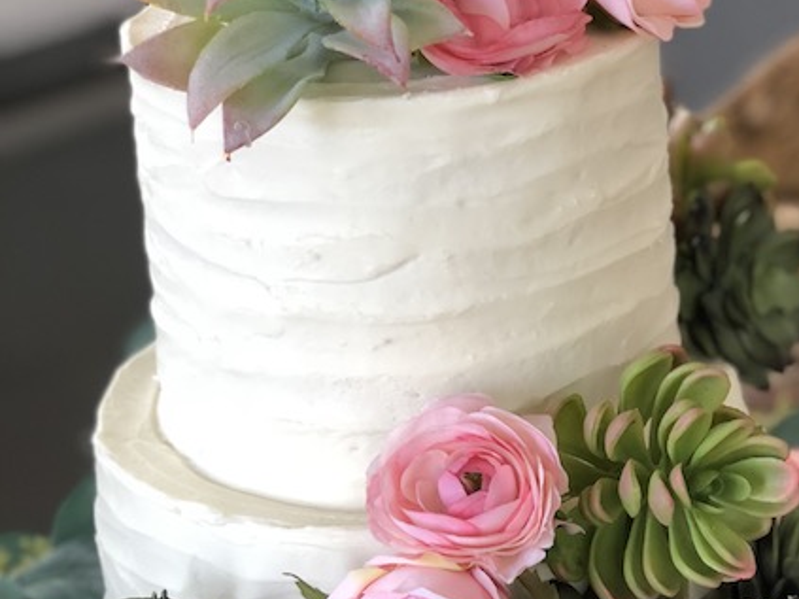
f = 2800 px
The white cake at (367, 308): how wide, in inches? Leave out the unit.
7.7
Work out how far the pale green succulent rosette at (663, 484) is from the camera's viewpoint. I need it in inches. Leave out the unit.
28.4
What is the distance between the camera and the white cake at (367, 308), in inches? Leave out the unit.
28.7
